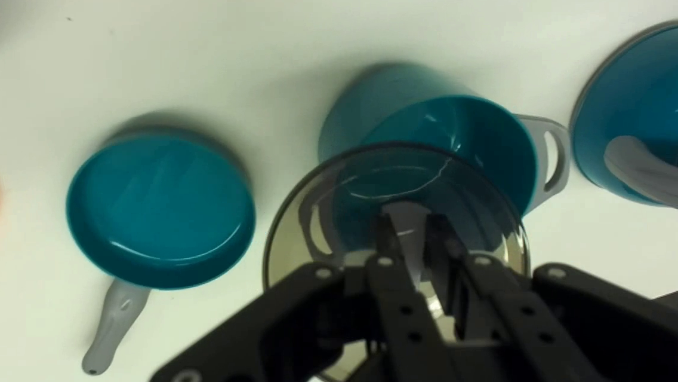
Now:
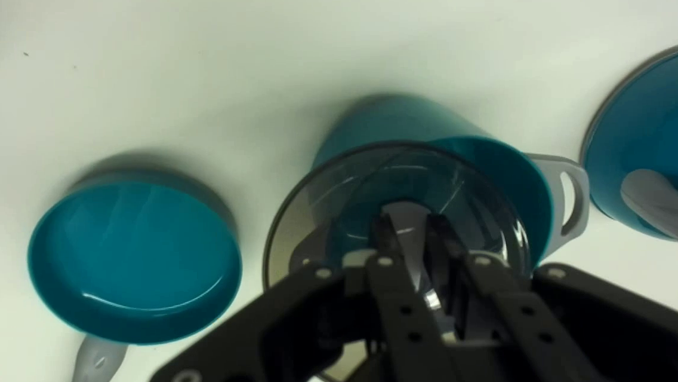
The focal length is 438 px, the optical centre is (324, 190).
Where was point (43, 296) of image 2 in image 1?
[78, 241]
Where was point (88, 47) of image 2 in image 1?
[120, 13]
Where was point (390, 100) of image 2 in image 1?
[394, 67]
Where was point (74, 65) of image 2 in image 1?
[108, 30]
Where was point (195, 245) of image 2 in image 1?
[214, 200]
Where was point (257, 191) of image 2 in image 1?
[271, 150]
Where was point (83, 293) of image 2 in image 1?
[112, 241]
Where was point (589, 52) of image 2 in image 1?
[582, 25]
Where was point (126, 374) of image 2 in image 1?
[149, 318]
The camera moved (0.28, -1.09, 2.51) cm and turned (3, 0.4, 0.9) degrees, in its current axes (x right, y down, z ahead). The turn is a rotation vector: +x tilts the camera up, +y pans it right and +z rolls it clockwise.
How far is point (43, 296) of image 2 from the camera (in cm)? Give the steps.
In image 1: (78, 241)
Lens distortion: small
With the camera's turn undone = (78, 241) rotated by (-3, -0.4, -0.9) degrees = (73, 269)
Disparity in x = 73 − 43 = 30 px
Pixels from centre = 73 − 324 = -251 px
Depth = (focal length × move right − pixels from centre × move ahead) ÷ disparity = (438 × 0.28 − (-251) × 2.51) ÷ 30 = (122.64 − (-630.01)) ÷ 30 = 752.65 ÷ 30 = 25.1 cm
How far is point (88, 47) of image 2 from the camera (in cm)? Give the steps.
In image 1: (120, 13)
Lens distortion: small
With the camera's turn undone = (120, 13) rotated by (-3, -0.4, -0.9) degrees = (118, 42)
Disparity in x = 118 − 88 = 30 px
Pixels from centre = 118 − 324 = -206 px
Depth = (focal length × move right − pixels from centre × move ahead) ÷ disparity = (438 × 0.28 − (-206) × 2.51) ÷ 30 = (122.64 − (-517.06)) ÷ 30 = 639.7 ÷ 30 = 21.3 cm
